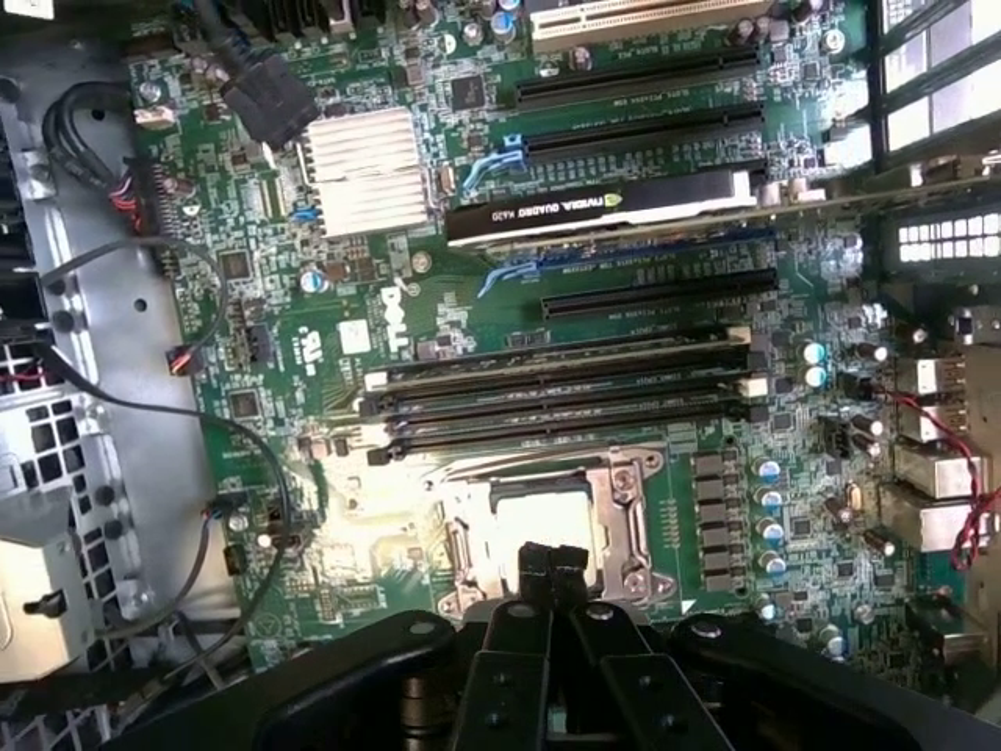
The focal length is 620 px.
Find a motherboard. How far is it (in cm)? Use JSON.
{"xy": [474, 374], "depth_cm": 22.3}
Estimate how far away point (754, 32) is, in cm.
22.4
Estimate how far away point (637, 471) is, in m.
0.25
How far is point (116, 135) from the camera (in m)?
0.26
